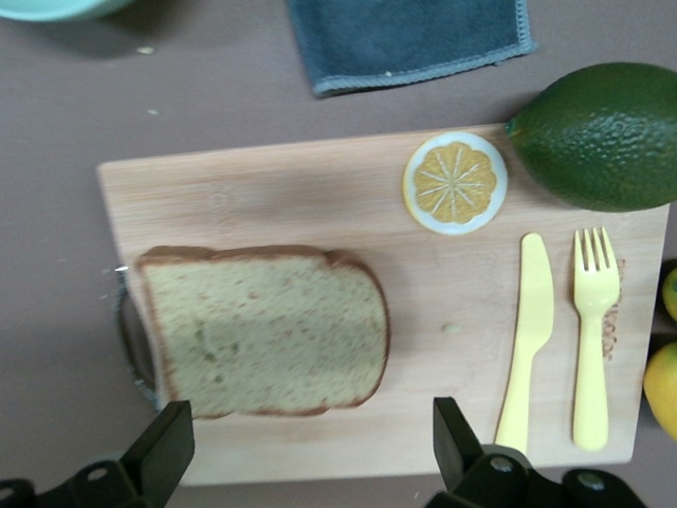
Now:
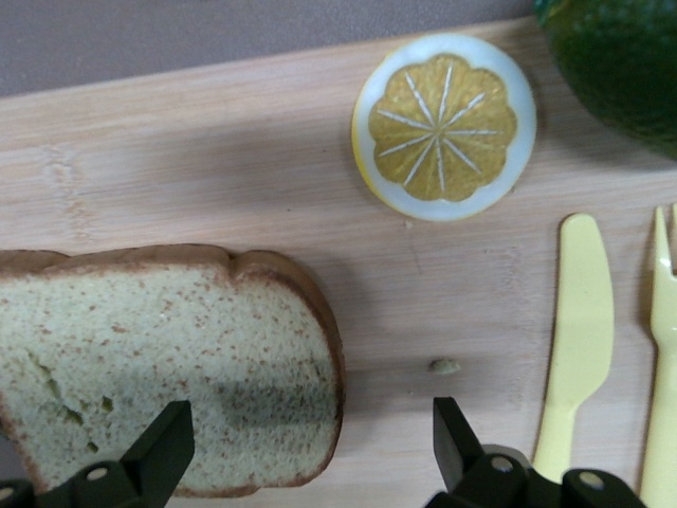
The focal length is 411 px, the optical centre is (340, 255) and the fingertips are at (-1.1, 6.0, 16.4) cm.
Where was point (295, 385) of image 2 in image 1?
[360, 335]
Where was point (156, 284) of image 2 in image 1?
[282, 267]
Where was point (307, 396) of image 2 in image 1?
[367, 342]
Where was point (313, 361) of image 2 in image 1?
[373, 318]
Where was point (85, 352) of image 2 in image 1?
[227, 312]
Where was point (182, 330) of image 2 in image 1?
[293, 298]
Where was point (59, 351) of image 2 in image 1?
[211, 311]
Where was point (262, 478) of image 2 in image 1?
[331, 401]
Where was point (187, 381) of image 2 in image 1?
[291, 332]
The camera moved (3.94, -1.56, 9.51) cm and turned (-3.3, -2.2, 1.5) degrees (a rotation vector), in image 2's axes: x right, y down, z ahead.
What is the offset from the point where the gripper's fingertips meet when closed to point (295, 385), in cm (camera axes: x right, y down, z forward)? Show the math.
Match in image 1: (360, 335)
Lens distortion: small
With the camera's turn undone = (360, 335) rotated by (3.3, 2.2, -1.5) degrees = (377, 310)
Parallax in x = 377 - 295 = 82 px
Pixels from centre = 377 - 340 = 37 px
Depth = (focal length * move right - pixels from centre * move ahead) / parallax = (411 * 3.94 - 37 * 9.51) / 82 = (1619.34 - 351.87) / 82 = 1267.47 / 82 = 15.5 cm
Right of the camera = (x - centre x) * depth / focal length = (295 - 340) * 15.5 / 411 = -1.7 cm
Down from the camera = (y - centre y) * depth / focal length = (385 - 255) * 15.5 / 411 = 4.9 cm
From the fingertips = (right, down, depth) - fingertips = (-1.7, 4.9, 15.5) - (-1.1, 6.0, 16.4) = (-0.6, -1.1, -0.9) cm
Is that point where the fingertips would close? maybe
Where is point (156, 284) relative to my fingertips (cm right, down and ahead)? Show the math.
Match in image 1: (282, 267)
Lens distortion: small
With the camera's turn undone = (282, 267) rotated by (3.3, 2.2, -1.5) degrees = (298, 245)
Parallax in x = 298 - 156 = 142 px
Pixels from centre = 298 - 340 = -42 px
Depth = (focal length * move right - pixels from centre * move ahead) / parallax = (411 * 3.94 - (-42) * 9.51) / 142 = (1619.34 - (-399.42)) / 142 = 2018.76 / 142 = 14.2 cm
Right of the camera = (x - centre x) * depth / focal length = (156 - 340) * 14.2 / 411 = -6.4 cm
Down from the camera = (y - centre y) * depth / focal length = (284 - 255) * 14.2 / 411 = 1.0 cm
From the fingertips = (right, down, depth) - fingertips = (-6.4, 1.0, 14.2) - (-1.1, 6.0, 16.4) = (-5.3, -5.0, -2.2) cm
Is that point where the fingertips would close? no
